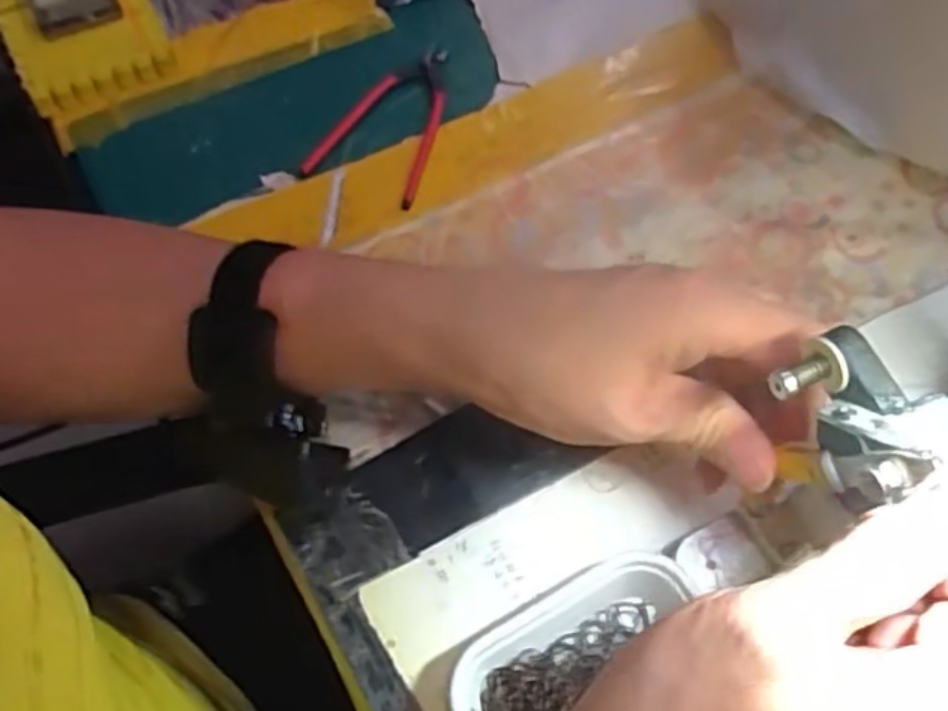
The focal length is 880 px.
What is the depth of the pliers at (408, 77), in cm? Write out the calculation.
Edge pixels: (294, 176), (446, 55)
Physical span across the line of sight ≈ 11.0 cm
Span in the image = sqrt((446 - 294)^2 + (176 - 55)^2) = 194 px
Depth = focal length * physical span / span in the image = 880 * 11.0 / 194 = 49.9 cm
